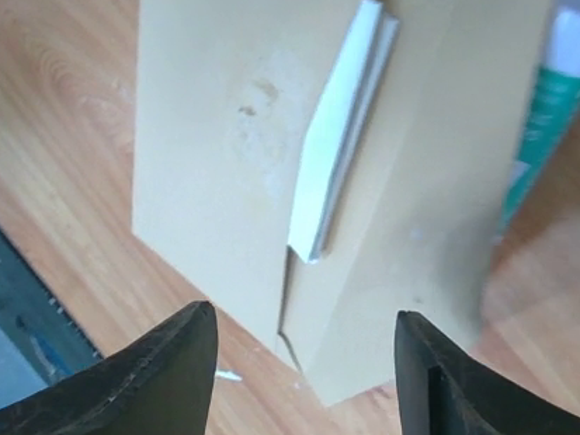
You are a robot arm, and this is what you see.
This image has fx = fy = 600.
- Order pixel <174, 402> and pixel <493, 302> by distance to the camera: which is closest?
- pixel <174, 402>
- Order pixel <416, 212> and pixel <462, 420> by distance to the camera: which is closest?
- pixel <462, 420>
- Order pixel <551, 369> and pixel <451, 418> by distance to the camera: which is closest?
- pixel <451, 418>
